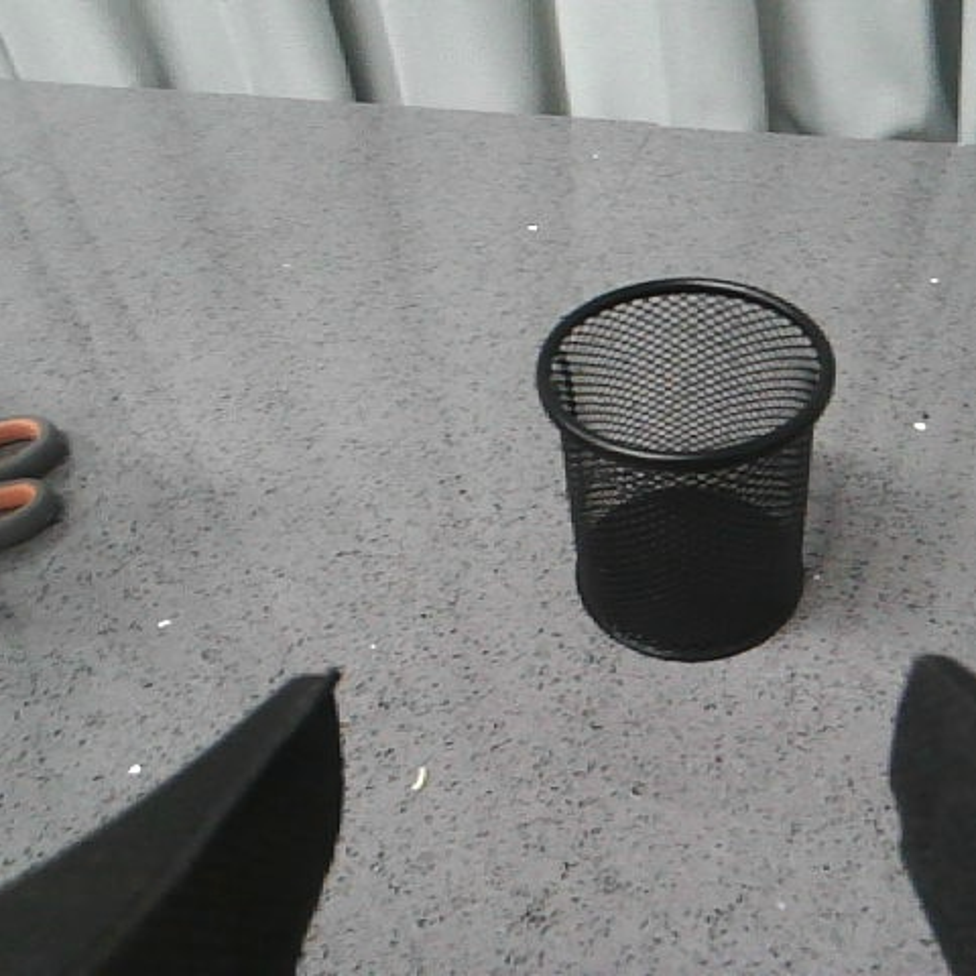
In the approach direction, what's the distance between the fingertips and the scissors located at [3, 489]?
About 278 mm, forward only.
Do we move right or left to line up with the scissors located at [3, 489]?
Looks like left.
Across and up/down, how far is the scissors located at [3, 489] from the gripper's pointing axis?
Move the gripper 245 mm left and 78 mm down.
